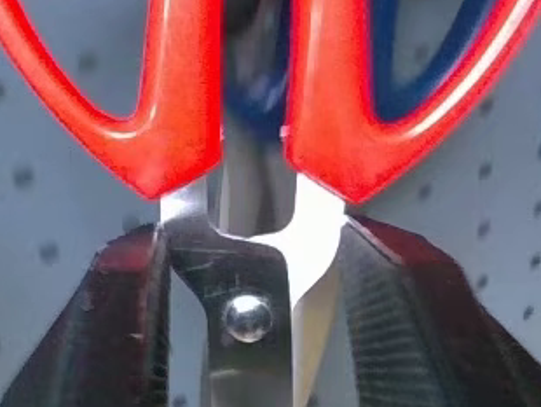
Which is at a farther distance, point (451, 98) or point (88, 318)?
point (451, 98)

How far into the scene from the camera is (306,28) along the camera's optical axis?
0.085 meters

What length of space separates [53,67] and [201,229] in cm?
3.0

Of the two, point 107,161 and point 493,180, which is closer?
point 107,161

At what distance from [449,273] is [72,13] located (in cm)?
12.2

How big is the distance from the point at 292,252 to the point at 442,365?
3.4 cm

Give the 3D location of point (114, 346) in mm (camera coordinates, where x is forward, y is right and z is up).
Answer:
(71, -16, -15)

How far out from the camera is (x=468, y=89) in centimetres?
9.9

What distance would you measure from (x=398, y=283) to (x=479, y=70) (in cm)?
3.4

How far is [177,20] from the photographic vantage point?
3.62 inches

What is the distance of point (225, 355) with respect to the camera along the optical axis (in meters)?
0.102

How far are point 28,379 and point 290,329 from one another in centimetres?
4.3

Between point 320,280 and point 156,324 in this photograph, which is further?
point 320,280

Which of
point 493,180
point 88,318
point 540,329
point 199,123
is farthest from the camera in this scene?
point 540,329

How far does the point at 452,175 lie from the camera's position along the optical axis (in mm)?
250

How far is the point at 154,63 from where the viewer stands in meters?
0.095

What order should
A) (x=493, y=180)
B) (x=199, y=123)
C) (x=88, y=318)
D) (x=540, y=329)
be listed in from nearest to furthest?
(x=88, y=318), (x=199, y=123), (x=493, y=180), (x=540, y=329)

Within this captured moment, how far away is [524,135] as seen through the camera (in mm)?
255

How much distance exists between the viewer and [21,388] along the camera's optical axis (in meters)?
0.068

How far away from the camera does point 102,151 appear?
9.3cm

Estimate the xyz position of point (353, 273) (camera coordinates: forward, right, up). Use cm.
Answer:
(10.4, 1.2, -1.0)

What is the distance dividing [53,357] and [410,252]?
0.048 meters

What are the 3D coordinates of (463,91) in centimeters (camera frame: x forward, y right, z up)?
(9.8, 2.6, 1.6)
